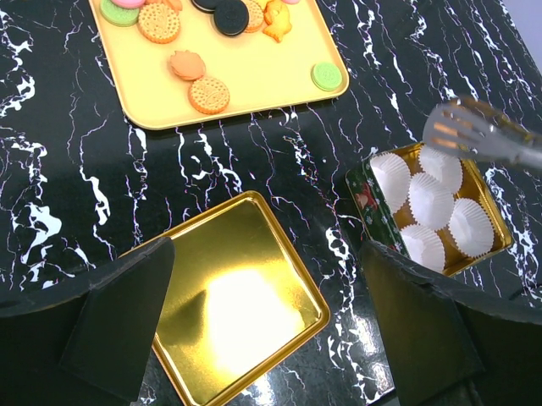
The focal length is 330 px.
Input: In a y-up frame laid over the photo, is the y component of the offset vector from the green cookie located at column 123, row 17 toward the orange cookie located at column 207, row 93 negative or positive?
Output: negative
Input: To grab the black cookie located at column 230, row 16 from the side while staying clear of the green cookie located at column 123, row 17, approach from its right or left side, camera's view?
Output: right
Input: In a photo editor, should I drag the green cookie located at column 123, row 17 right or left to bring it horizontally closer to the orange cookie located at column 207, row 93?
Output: right
